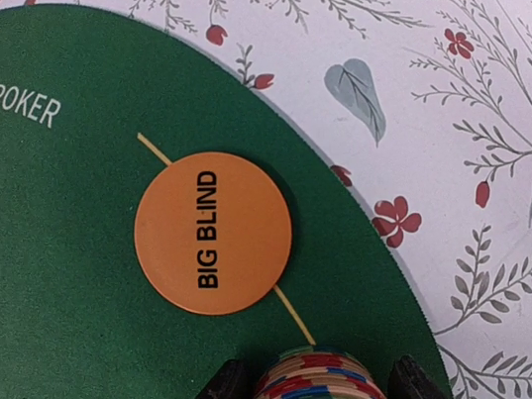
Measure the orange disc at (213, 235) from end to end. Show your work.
Physical size ≈ 4.8 cm
Opposite edges: (213, 152), (213, 314)
Size in the image = 314 - 152 = 162 px
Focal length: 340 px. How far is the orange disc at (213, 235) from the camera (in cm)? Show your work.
Depth = focal length · physical size / size in the image = 340 · 4.8 / 162 = 10.1 cm
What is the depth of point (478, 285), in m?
0.108
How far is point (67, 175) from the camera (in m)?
0.095
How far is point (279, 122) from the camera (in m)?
0.106
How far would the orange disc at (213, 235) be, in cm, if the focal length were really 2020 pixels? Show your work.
Depth = focal length · physical size / size in the image = 2020 · 4.8 / 162 = 59.9 cm
